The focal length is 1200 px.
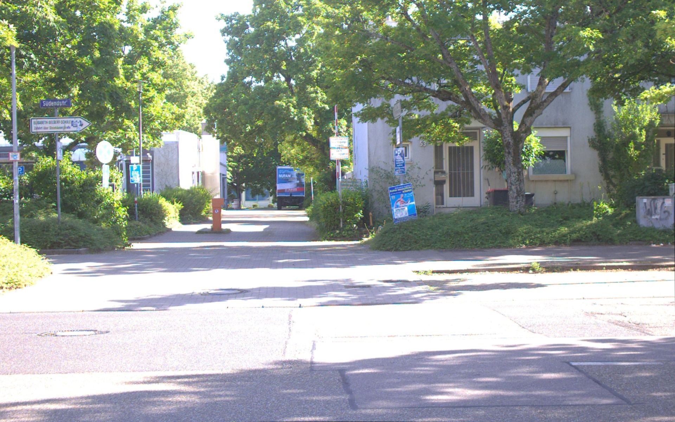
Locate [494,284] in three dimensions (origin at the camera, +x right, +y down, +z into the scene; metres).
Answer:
(2.55, 1.24, 19.34)

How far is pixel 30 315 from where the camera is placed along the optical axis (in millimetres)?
15832

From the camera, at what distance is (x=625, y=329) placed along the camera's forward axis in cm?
1286

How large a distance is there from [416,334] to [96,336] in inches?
132

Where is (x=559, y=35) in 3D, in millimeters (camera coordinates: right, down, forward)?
(5267, -3981, 28241)

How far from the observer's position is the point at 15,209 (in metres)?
28.8

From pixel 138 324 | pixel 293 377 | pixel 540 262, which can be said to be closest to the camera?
pixel 293 377

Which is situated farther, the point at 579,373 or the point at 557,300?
the point at 557,300

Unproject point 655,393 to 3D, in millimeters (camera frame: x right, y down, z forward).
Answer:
(2335, 1353, 8797)

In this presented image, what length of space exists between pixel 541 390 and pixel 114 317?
24.8 feet

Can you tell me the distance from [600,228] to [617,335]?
14.6 metres

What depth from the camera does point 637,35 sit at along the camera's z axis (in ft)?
77.2

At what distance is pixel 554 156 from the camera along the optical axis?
41631 millimetres

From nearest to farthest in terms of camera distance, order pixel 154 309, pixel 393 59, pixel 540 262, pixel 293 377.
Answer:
1. pixel 293 377
2. pixel 154 309
3. pixel 540 262
4. pixel 393 59

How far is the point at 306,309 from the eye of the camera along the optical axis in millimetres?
16305

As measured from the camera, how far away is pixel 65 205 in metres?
30.2

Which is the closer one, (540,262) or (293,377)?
(293,377)

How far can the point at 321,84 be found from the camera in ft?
189

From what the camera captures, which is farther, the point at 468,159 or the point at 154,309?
the point at 468,159

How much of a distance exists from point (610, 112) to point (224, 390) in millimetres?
30155

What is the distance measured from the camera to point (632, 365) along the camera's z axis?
33.1ft

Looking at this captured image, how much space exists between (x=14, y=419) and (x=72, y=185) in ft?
72.3

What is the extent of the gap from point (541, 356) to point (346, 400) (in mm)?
2673
